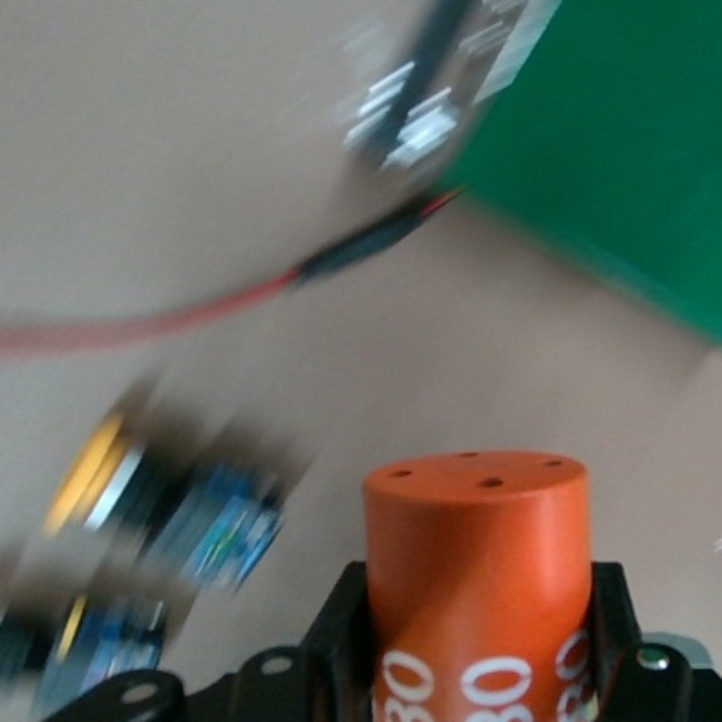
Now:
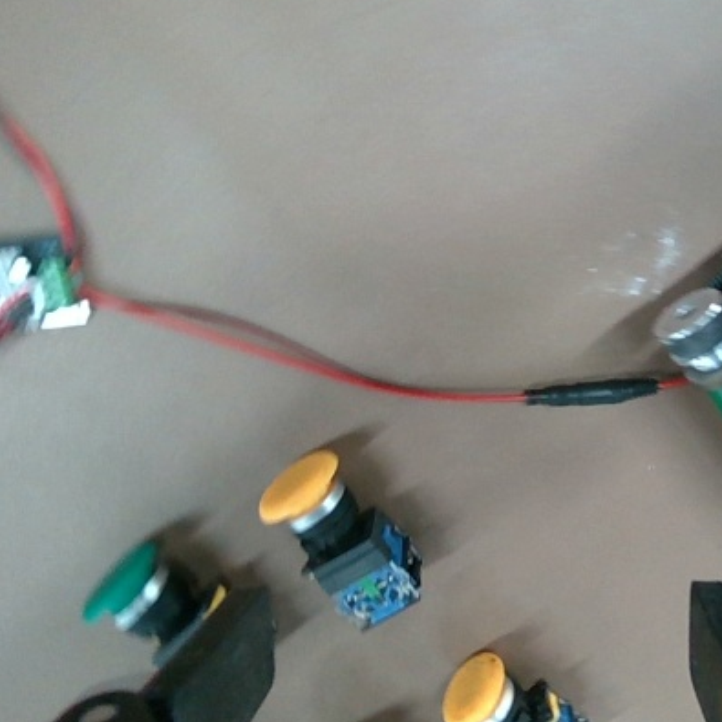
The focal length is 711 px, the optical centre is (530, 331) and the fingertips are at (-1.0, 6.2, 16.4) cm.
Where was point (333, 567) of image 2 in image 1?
[167, 538]
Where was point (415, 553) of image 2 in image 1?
[273, 480]
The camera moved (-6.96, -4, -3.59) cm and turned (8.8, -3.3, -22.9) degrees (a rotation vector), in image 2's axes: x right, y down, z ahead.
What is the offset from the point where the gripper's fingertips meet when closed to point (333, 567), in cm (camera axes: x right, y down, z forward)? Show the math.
Match in image 1: (167, 538)
Lens distortion: small
Without the rotation = (167, 538) rotated by (-8.8, 3.3, 22.9) degrees = (130, 496)
Parallax in x = 130 - 333 = -203 px
Pixels from centre = 130 - 530 = -400 px
Depth = (focal length × move right - pixels from centre × move ahead) / parallax = (711 × (-6.96) - (-400) × (-3.59)) / (-203) = (-4948.56 - 1436) / (-203) = -6384.56 / (-203) = 31.5 cm
Right of the camera = (x - centre x) × depth / focal length = (333 - 530) × 31.5 / 711 = -8.7 cm
Down from the camera = (y - centre y) × depth / focal length = (567 - 331) × 31.5 / 711 = 10.5 cm
From the fingertips = (right, down, depth) - fingertips = (-8.7, 10.5, 31.5) - (-1.0, 6.2, 16.4) = (-7.7, 4.3, 15.1) cm
Between the fingers? no
